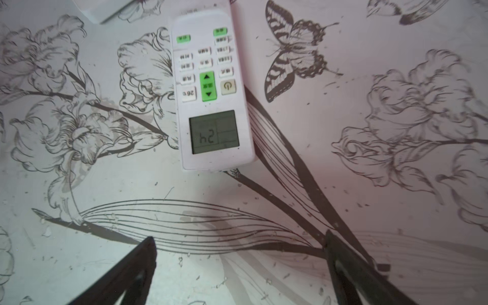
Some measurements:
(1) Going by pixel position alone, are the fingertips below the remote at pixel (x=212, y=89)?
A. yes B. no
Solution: A
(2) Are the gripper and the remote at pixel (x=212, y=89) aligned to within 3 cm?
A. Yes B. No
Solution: B
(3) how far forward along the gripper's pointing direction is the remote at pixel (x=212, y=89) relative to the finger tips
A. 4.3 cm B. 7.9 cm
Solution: B
